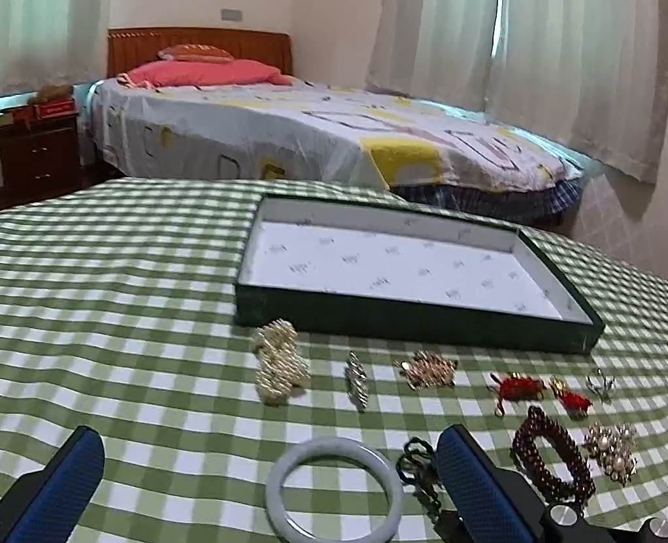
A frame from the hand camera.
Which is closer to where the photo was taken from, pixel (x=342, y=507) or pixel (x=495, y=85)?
pixel (x=342, y=507)

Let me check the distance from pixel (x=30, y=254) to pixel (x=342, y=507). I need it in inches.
15.2 in

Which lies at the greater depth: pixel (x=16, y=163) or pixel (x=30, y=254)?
pixel (x=16, y=163)

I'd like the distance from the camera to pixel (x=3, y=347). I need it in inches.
8.5 in

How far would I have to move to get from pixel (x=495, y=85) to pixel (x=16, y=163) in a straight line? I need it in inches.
94.1 in

